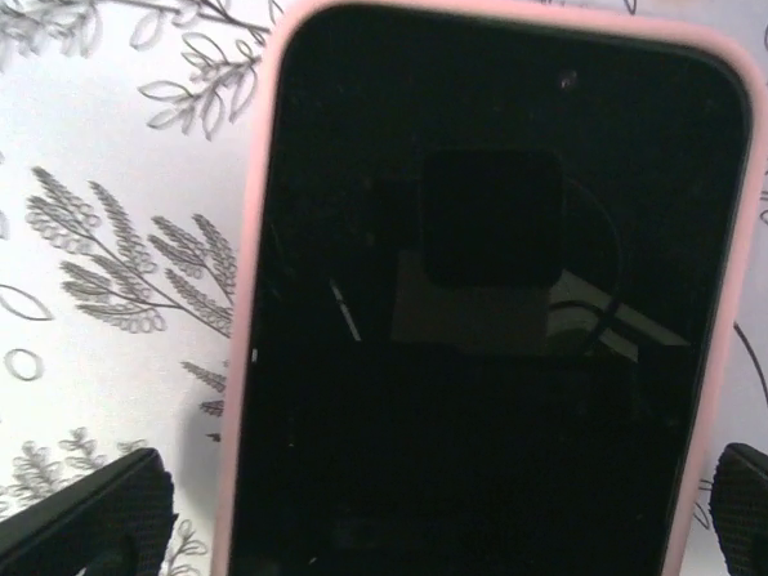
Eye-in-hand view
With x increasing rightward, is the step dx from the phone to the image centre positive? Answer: no
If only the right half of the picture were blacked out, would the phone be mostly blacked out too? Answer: yes
